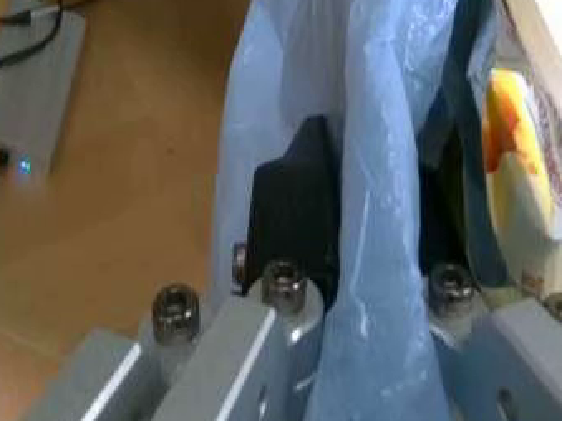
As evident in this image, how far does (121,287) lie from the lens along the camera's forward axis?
3.059 feet

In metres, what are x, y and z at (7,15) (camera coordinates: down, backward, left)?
(-0.267, -0.970, 0.500)

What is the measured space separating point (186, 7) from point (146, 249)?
0.457 metres

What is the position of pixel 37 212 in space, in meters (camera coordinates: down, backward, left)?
(0.002, -0.914, 0.409)

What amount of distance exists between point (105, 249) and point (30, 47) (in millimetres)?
313

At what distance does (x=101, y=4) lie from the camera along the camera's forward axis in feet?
3.636

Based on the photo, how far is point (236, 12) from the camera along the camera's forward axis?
1.256 m

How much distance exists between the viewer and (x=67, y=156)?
0.968 meters

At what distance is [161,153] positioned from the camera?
41.40 inches

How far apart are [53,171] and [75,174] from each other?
36 mm

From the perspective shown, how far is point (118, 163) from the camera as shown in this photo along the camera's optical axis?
1.005m

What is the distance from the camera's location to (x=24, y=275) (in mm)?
876

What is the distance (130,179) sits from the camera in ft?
3.291

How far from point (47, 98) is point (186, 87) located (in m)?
0.281

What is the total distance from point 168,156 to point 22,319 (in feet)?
1.109

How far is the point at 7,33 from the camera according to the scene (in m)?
0.959

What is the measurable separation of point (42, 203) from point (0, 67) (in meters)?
0.198

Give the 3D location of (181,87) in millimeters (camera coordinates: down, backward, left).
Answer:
(-195, -1121, 208)
